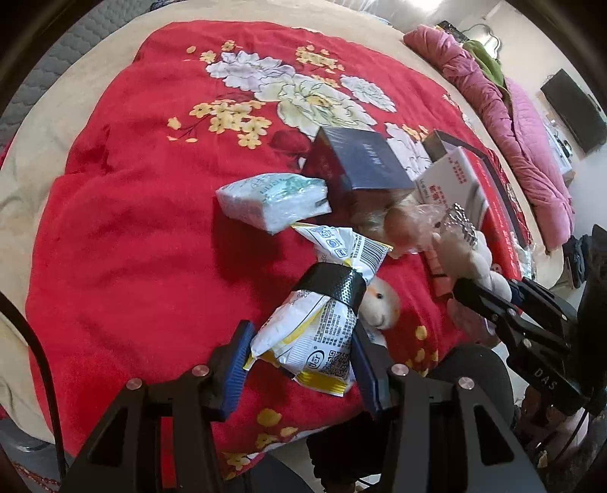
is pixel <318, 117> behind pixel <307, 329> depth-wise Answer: yes
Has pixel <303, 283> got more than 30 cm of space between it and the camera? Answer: no
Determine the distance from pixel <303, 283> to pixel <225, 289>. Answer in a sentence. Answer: The estimated distance from pixel <225, 289> to pixel <303, 283> is 7.7 cm.
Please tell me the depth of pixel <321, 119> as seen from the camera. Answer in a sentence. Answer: The camera's distance to pixel <321, 119> comes out to 25.6 cm.
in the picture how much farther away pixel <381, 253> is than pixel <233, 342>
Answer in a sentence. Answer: The extra depth of pixel <381, 253> over pixel <233, 342> is 3.9 cm.
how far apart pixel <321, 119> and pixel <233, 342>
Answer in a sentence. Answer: The distance of pixel <321, 119> from pixel <233, 342> is about 27.8 cm.
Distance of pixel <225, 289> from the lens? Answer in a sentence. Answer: Pixel <225, 289> lies at roughly 17.0 cm from the camera.
